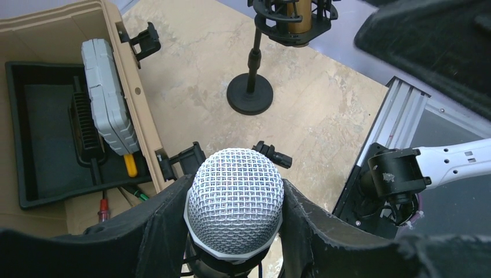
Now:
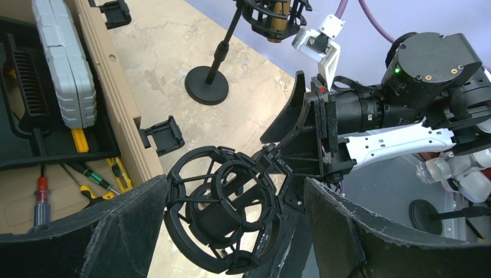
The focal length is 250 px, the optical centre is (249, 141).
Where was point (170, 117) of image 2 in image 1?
[194, 143]
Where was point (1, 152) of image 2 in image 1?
[69, 181]
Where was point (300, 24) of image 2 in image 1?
[330, 17]
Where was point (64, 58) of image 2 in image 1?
[101, 97]
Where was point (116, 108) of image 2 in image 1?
[140, 141]
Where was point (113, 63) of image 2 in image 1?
[138, 96]
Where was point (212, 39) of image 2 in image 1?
hidden
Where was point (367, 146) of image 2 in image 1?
[447, 161]
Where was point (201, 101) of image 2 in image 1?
[243, 111]
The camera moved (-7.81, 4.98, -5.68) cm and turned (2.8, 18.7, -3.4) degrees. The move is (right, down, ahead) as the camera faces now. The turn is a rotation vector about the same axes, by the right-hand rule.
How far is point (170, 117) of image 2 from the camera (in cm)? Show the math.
Same point in image 1: (194, 143)
Lens distortion: small
Corrected for the turn = (194, 143) rotated by (-2.8, -18.7, 3.4) degrees = (98, 150)
Shift in x = 98 − 170 = -72 px
Pixels from centre = 98 − 249 = -151 px
Depth = (focal length × move right − pixels from centre × move ahead) ÷ shift = (250 × (-7.81) − (-151) × (-5.68)) ÷ (-72) = (-1952.5 − 857.68) ÷ (-72) = -2810.18 ÷ (-72) = 39.0 cm
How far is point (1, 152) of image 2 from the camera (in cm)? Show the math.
Same point in image 1: (69, 181)
Lens distortion: small
Corrected for the turn = (69, 181) rotated by (-2.8, -18.7, 3.4) degrees = (-108, 194)
Shift in x = -108 − 1 = -109 px
Pixels from centre = -108 − 249 = -357 px
Depth = (focal length × move right − pixels from centre × move ahead) ÷ shift = (250 × (-7.81) − (-357) × (-5.68)) ÷ (-109) = (-1952.5 − 2027.76) ÷ (-109) = -3980.26 ÷ (-109) = 36.5 cm
